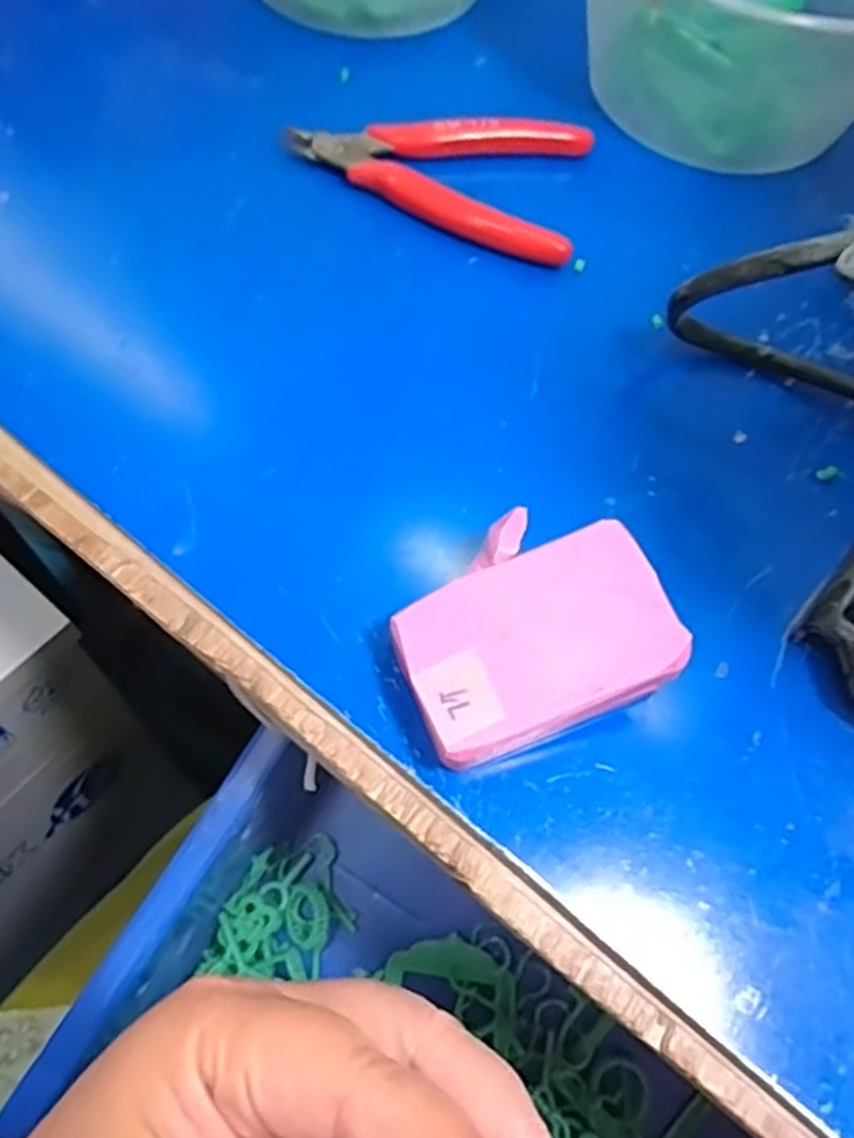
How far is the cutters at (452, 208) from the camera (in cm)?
33.3
